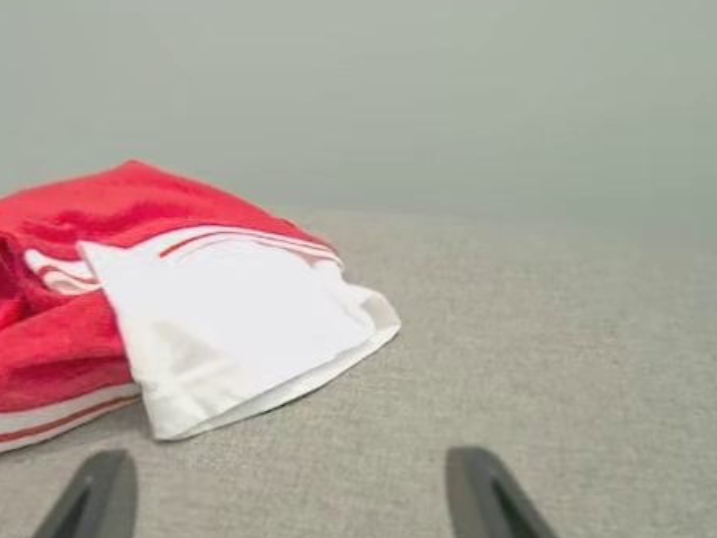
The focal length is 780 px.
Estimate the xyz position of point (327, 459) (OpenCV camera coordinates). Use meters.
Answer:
(-0.010, 0.063, 0.252)

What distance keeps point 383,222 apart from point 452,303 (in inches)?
4.55

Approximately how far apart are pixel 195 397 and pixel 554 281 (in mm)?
193

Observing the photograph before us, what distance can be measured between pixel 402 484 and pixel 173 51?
56.2 centimetres

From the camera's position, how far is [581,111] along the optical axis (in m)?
0.686

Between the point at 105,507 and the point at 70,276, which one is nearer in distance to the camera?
the point at 105,507

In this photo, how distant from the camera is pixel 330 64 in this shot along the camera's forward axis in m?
0.696

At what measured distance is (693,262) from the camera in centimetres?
41.0

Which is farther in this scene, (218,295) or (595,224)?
(595,224)

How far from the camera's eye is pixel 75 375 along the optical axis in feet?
0.821

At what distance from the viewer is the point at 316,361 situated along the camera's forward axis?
0.287m

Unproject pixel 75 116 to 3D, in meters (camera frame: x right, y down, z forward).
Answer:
(-0.269, -0.143, 0.750)

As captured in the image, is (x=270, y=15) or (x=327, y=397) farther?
(x=270, y=15)

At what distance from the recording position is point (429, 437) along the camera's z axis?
0.864ft

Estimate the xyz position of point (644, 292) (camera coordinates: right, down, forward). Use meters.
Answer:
(0.129, 0.012, 0.367)

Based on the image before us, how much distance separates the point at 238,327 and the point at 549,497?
118 millimetres

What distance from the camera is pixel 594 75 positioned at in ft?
2.206

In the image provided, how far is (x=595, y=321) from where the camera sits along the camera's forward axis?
33.9 cm

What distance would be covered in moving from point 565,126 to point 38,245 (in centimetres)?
51.9

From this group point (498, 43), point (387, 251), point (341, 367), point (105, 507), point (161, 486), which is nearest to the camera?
point (105, 507)

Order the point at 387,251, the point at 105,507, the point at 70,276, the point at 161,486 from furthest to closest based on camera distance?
1. the point at 387,251
2. the point at 70,276
3. the point at 161,486
4. the point at 105,507

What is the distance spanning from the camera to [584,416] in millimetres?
275

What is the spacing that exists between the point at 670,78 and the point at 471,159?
0.169 metres
